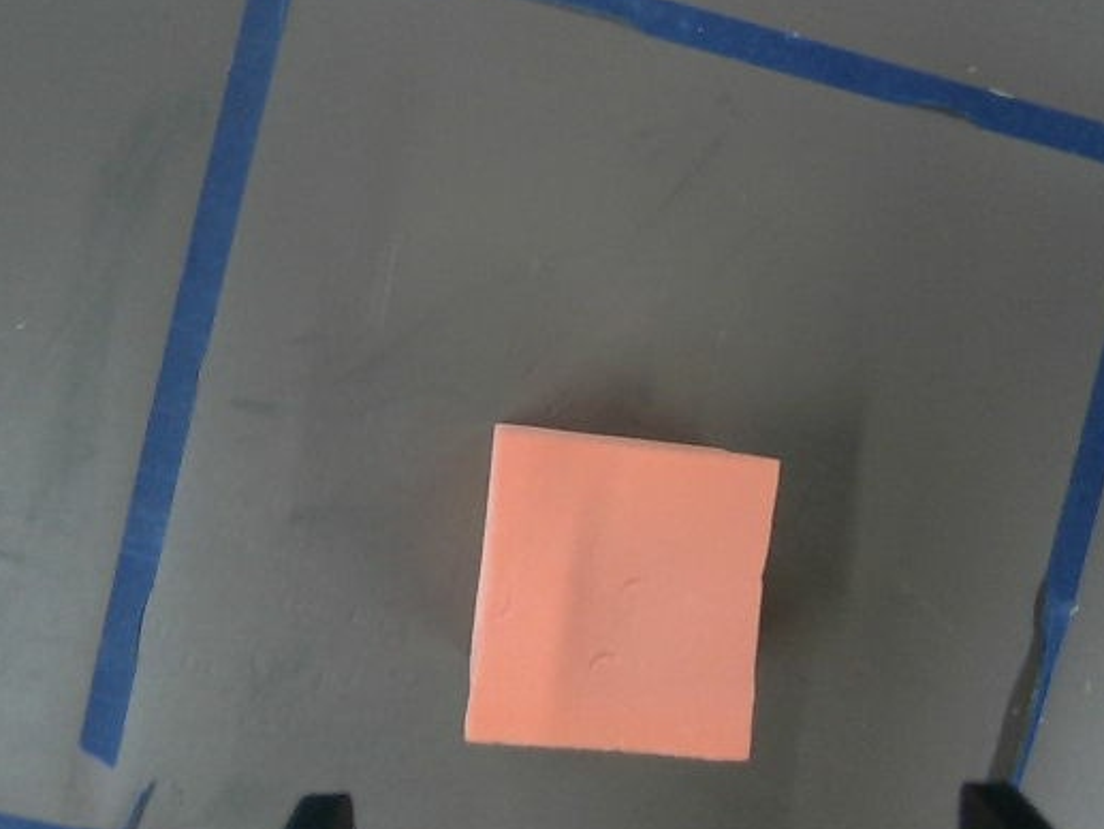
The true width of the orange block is 2.2 inches.
